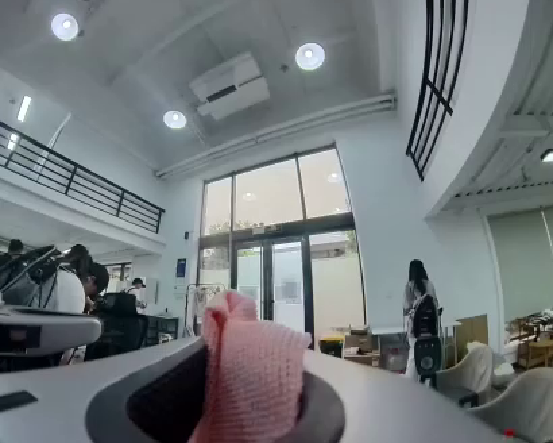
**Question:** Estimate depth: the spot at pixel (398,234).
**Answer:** about 3.4 metres

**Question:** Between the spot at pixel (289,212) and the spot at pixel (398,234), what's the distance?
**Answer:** about 2.1 metres

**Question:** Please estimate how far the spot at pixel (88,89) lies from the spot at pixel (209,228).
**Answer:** about 4.8 metres

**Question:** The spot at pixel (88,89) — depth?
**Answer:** about 3.1 metres

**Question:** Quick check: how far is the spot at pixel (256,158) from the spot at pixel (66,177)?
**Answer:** about 4.3 metres

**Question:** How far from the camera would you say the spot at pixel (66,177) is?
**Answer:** about 2.7 metres

